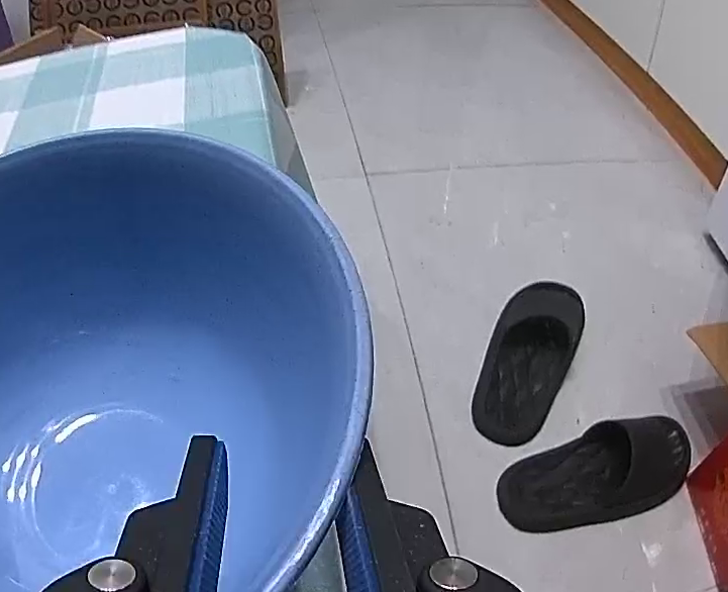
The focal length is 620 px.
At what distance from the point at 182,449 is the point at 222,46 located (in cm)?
44.4

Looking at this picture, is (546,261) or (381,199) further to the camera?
(381,199)

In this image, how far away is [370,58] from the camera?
1433 mm

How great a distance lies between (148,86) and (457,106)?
36.56 inches

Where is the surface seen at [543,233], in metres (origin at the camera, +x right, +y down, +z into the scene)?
(0.308, -0.105, 1.025)

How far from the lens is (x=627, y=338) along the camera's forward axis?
88.2cm

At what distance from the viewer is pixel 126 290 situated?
0.19m

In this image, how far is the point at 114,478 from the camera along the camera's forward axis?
0.585ft

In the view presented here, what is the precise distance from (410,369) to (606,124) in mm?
799

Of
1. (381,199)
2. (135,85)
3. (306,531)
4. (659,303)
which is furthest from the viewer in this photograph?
(381,199)

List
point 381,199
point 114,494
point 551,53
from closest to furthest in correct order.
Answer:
1. point 114,494
2. point 381,199
3. point 551,53

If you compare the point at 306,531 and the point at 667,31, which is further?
the point at 667,31

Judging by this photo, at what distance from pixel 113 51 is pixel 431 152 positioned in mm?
744

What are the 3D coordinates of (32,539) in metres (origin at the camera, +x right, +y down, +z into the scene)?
(-0.100, 0.076, 0.161)

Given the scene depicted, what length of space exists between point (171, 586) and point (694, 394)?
35.93 inches

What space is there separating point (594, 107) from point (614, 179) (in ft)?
0.88

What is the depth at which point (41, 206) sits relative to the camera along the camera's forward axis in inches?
7.02

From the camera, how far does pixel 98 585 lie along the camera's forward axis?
0.07 meters

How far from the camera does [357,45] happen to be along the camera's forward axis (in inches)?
58.06

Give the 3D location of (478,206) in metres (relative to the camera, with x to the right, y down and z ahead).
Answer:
(0.201, -0.155, 1.066)

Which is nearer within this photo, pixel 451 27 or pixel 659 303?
pixel 659 303

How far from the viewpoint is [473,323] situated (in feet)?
2.94

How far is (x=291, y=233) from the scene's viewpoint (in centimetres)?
15.4
